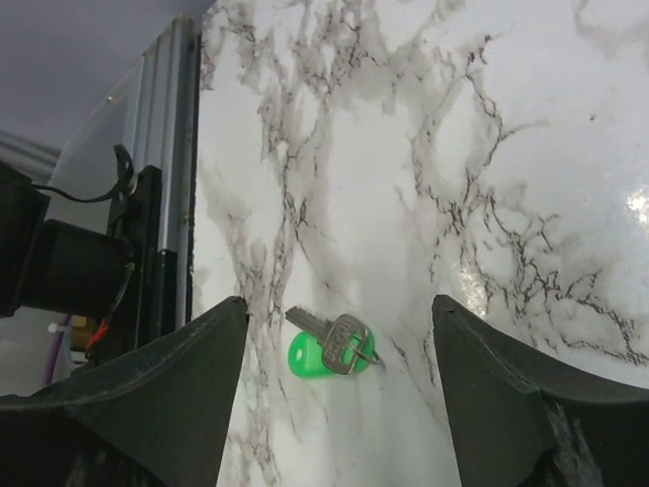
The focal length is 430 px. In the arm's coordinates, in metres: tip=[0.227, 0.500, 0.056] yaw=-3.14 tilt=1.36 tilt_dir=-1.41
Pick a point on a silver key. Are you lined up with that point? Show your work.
Silver key: pixel (333, 335)
Spot straight below the gripper: (396, 330)
Gap right in the image ≈ -0.031 m
Gap up in the image ≈ 0.002 m
Image right, in the arm's axes = (cos(yaw), sin(yaw)) = (cos(-3.14), sin(-3.14)) = (-1.000, -0.002)
Image up, in the arm's axes = (-sin(yaw), cos(yaw)) = (0.002, -1.000)
Move = gap right × image right + gap up × image up = -0.031 × (-1.000, -0.002) + 0.002 × (0.002, -1.000) = (0.031, -0.002) m
New position = tip + move = (0.227, 0.500) + (0.031, -0.002) = (0.258, 0.498) m
Distance to move = √(0.031² + (-0.002)²) = 0.031 m
Lined up (within 0.02 m)? 0.031 ≥ 0.02, so no
